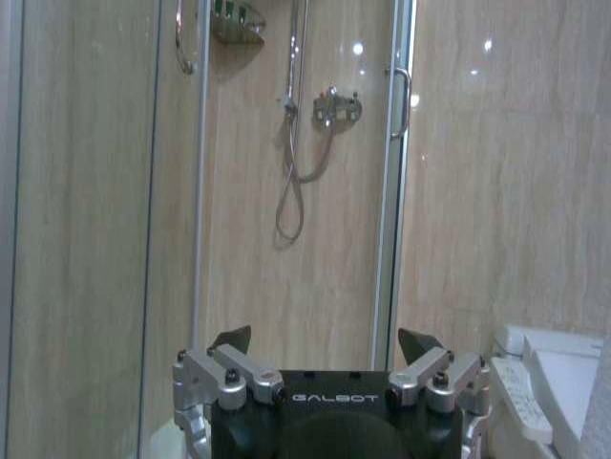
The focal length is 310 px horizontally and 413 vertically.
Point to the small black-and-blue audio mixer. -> I don't see any small black-and-blue audio mixer in this image.
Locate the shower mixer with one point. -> (333, 105)
